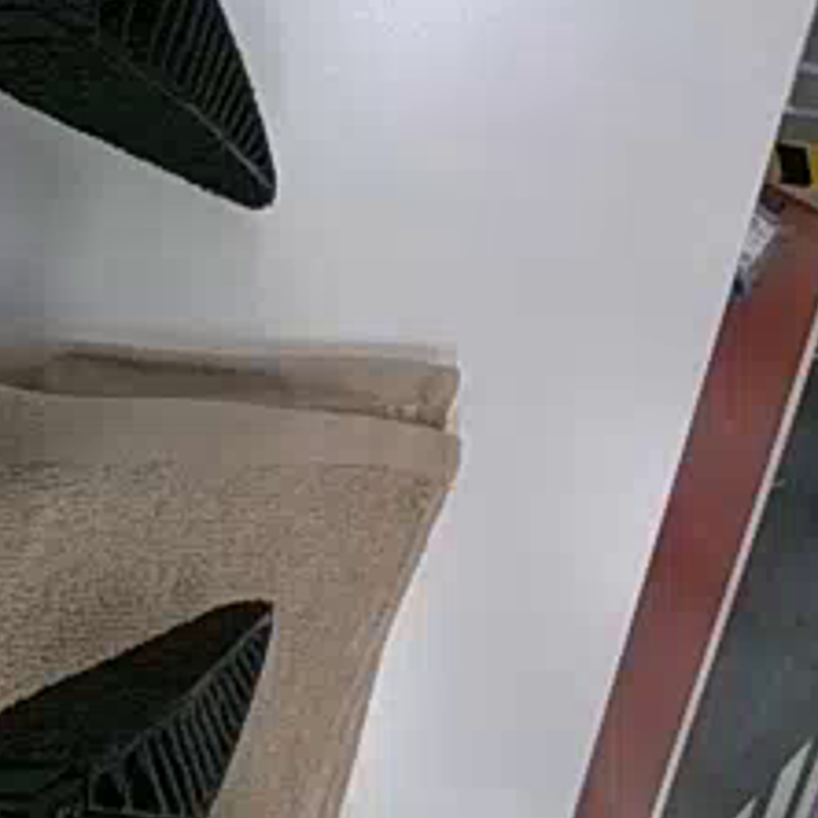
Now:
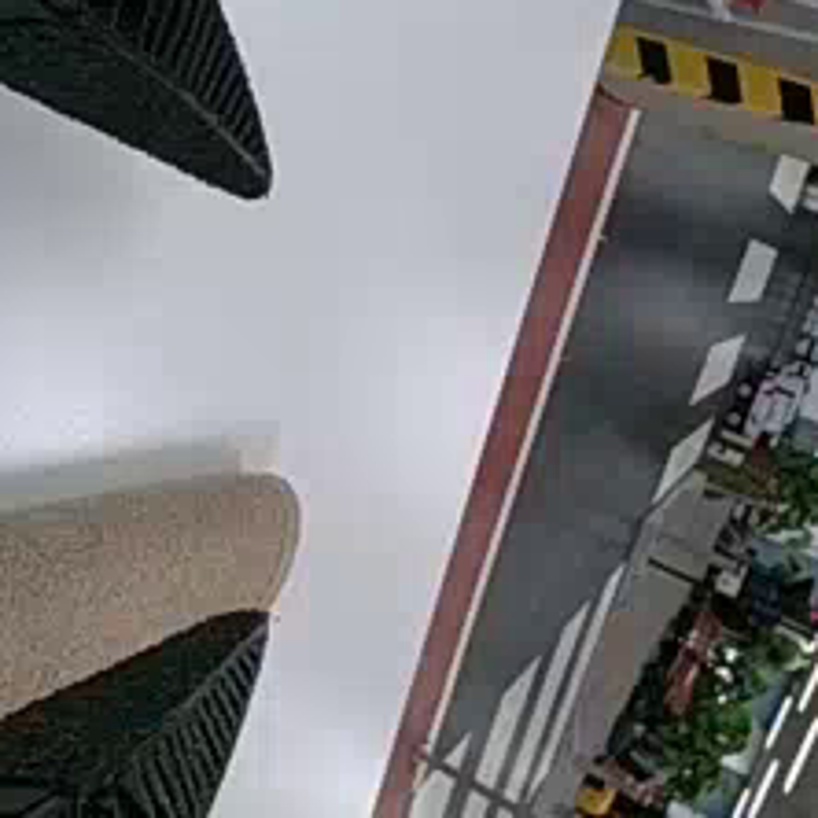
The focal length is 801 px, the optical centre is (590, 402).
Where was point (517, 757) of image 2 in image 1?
out of view
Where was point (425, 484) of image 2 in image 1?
[536, 729]
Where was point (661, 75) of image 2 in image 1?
out of view
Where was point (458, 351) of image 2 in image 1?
[571, 581]
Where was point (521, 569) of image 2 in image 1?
[733, 703]
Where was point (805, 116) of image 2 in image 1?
out of view
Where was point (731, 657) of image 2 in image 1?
out of view
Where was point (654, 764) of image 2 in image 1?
out of view
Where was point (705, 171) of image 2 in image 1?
out of view
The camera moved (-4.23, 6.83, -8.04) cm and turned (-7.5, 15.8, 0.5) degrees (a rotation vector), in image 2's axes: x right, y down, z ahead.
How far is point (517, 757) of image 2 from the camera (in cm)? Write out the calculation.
Same point in image 1: out of view, so can't triangulate
Depth ≈ 564.3 cm
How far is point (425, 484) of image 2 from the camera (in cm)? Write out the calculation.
Same point in image 1: (536, 729)
Lens distortion: small
With the camera's turn undone = (536, 729) rotated by (7.5, -15.8, -0.5) degrees = (314, 628)
Disparity in y = 628 − 484 = 144 px
Pixels from centre = 628 − 402 = 226 px
Depth = (focal length × move down − pixels from centre × move ahead) ÷ disparity = (801 × 6.83 − 226 × (-8.04)) ÷ 144 = (5470.83 − (-1817.04)) ÷ 144 = 7287.87 ÷ 144 = 50.6 cm
